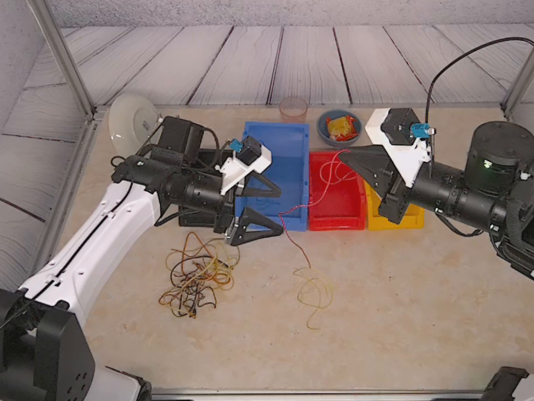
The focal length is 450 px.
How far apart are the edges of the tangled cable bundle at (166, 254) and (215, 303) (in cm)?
14.7
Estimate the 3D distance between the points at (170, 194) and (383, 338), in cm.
52.1
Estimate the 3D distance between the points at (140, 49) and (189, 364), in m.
0.74
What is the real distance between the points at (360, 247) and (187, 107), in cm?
62.0
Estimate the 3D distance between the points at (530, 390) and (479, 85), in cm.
80.5
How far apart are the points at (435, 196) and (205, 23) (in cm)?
75.6
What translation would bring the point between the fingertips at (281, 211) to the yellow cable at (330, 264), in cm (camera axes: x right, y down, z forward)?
10.9, 15.1, 23.5
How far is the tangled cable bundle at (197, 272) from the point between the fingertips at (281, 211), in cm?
29.7
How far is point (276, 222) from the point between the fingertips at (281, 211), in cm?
3.7
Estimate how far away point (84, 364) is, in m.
0.45
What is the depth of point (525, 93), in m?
1.20
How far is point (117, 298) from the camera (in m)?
0.89
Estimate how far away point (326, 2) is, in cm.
103.0
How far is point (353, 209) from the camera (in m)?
1.01
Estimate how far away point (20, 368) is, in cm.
44.0
